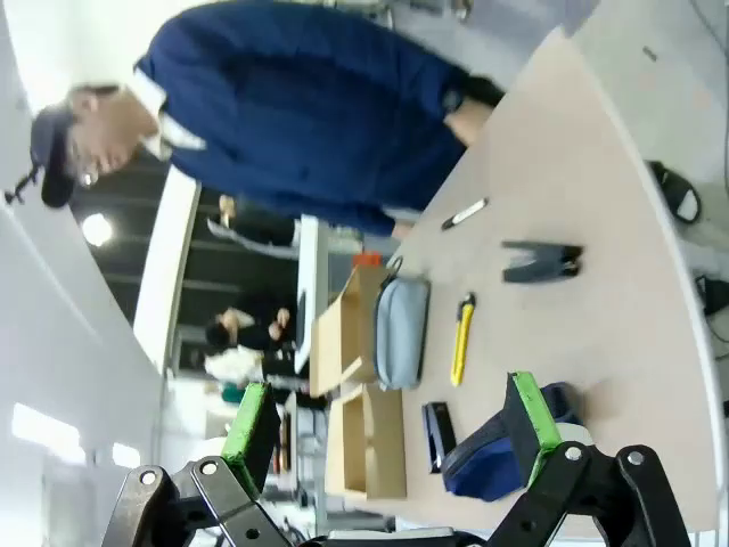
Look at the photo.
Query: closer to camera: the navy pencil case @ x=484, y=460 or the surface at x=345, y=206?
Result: The navy pencil case @ x=484, y=460.
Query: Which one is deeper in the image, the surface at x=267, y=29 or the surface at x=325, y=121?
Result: The surface at x=325, y=121.
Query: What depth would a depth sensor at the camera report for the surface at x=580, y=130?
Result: 0.414 meters.
